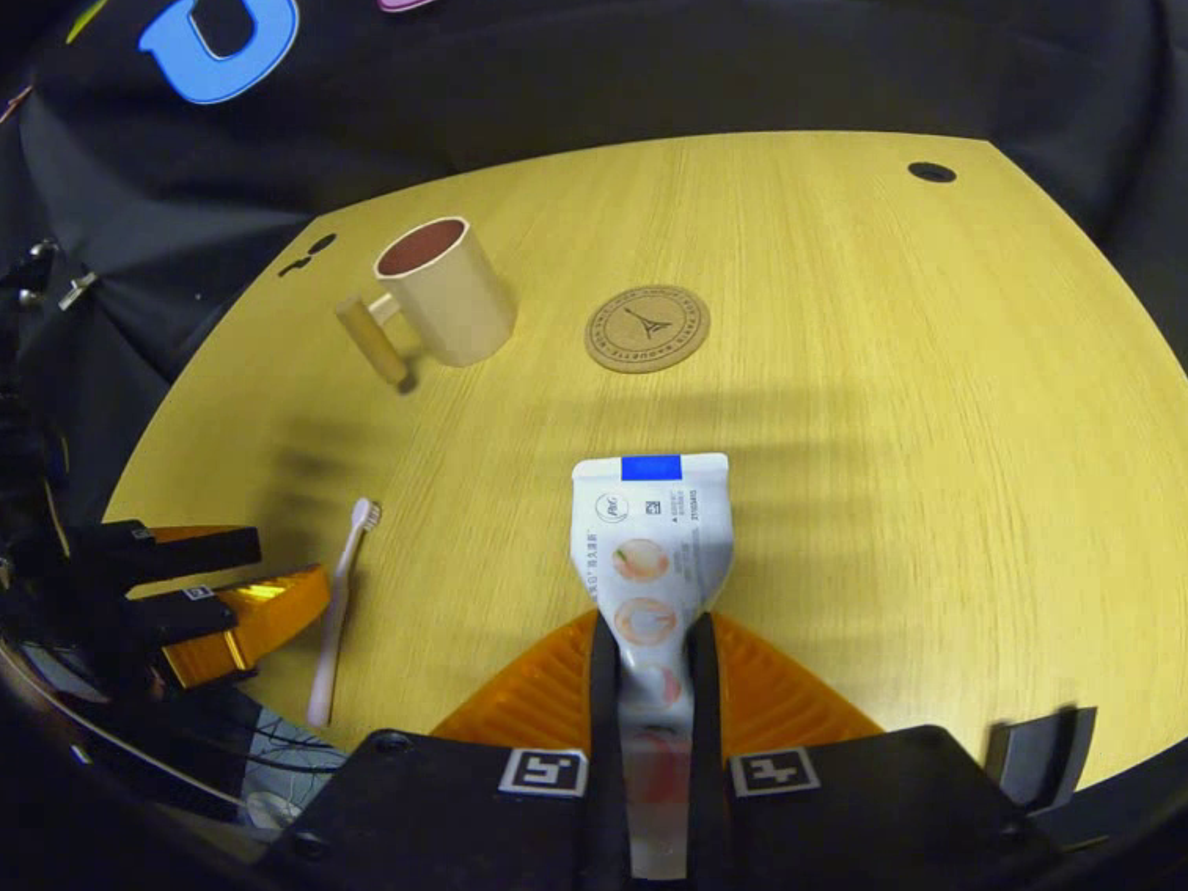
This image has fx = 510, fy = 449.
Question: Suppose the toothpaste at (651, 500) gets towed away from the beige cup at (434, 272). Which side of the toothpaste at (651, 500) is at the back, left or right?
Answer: left

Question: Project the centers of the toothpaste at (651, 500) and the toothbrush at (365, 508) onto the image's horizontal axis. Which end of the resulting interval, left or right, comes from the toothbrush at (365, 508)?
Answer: left

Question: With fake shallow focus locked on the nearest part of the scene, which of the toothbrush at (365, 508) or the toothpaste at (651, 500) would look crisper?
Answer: the toothpaste

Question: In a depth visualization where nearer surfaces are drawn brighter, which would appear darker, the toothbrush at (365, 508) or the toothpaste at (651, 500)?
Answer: the toothbrush

